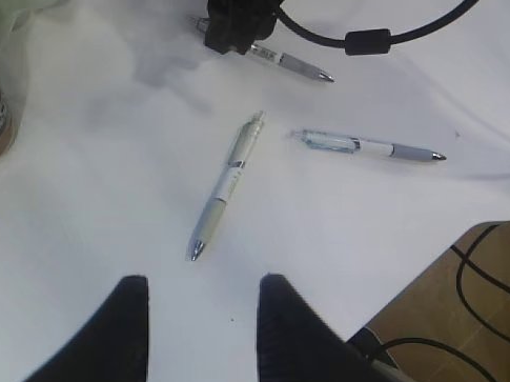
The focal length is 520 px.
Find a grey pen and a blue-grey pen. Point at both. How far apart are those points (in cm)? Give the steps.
Grey pen: pixel (249, 133), depth ≈ 45.1 cm
Blue-grey pen: pixel (317, 140), depth ≈ 46.2 cm
Gap across the image ≈ 6.1 cm
Depth gap = 46.2 - 45.1 = 1.1 cm
Distance = √(gap across the image² + depth gap²) = √(6.1² + 1.1²) = 6.2 cm
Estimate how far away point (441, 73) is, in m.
0.519
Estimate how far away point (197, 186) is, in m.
0.436
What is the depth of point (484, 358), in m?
1.240
